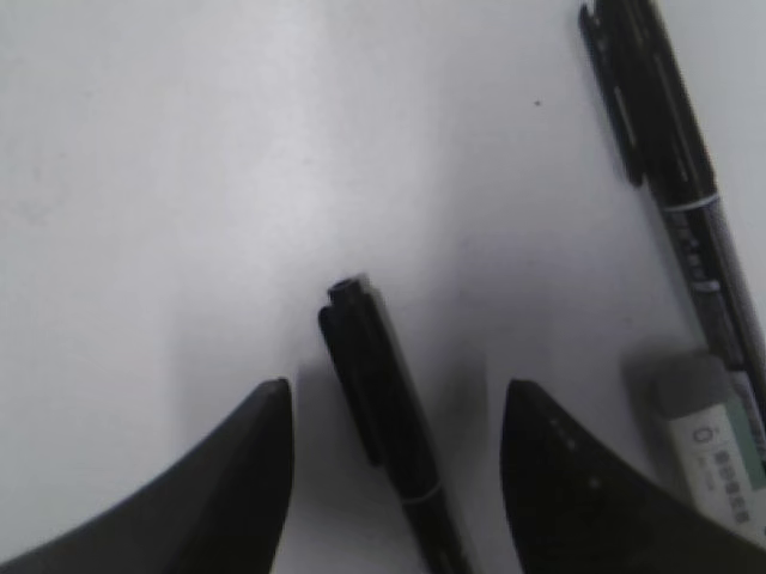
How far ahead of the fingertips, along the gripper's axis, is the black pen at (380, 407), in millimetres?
7 mm
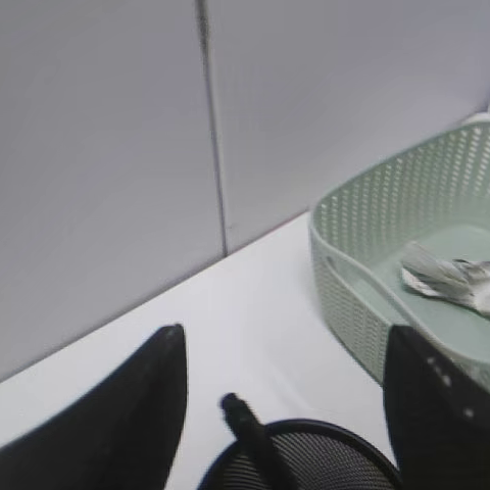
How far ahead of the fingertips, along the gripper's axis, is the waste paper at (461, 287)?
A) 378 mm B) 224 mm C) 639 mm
B
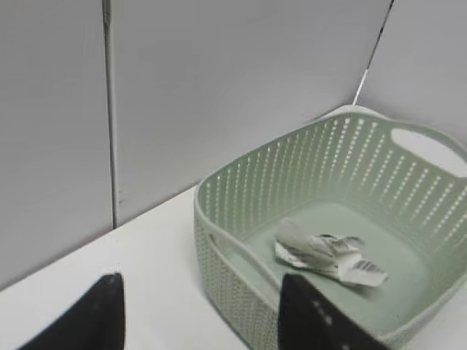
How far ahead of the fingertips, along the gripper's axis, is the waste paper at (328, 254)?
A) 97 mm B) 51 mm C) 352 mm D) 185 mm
D
